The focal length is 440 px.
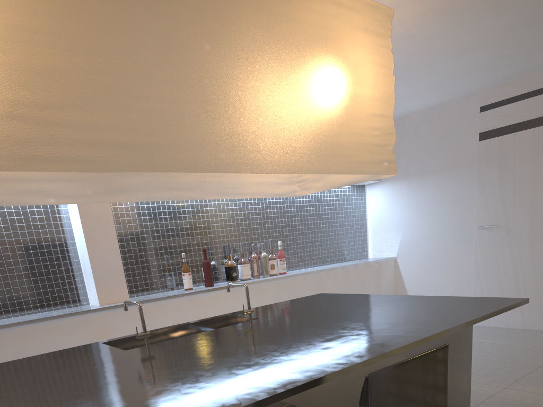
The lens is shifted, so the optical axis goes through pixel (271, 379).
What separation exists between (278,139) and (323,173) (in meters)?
0.16

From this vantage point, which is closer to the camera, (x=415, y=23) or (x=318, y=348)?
(x=318, y=348)

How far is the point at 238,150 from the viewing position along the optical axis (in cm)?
95

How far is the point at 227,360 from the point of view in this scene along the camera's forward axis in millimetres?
917

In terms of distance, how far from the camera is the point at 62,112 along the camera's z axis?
0.73 meters

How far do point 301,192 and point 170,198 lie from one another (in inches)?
20.9

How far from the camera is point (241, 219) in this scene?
7.64 ft

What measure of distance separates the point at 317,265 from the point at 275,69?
5.84 ft

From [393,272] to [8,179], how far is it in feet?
7.71

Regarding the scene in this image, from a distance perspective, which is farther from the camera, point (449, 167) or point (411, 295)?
point (449, 167)

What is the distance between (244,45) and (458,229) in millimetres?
1955

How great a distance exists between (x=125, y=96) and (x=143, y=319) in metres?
0.49

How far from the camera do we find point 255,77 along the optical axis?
0.95m

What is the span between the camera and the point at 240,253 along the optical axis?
2263 millimetres

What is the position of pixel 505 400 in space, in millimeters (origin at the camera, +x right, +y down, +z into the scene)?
(797, 75, 1486)

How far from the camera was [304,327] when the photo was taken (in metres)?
1.16

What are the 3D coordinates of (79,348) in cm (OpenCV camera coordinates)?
(-53, -8, 121)

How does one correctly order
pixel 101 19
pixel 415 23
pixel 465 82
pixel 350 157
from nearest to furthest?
pixel 101 19 < pixel 350 157 < pixel 415 23 < pixel 465 82

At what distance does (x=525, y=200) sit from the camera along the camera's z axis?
221cm

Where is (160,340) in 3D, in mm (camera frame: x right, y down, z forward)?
(-352, -122, 1383)

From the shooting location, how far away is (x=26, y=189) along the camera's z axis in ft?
3.57

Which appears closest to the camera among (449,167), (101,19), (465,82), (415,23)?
(101,19)

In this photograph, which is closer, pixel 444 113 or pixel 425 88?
pixel 425 88
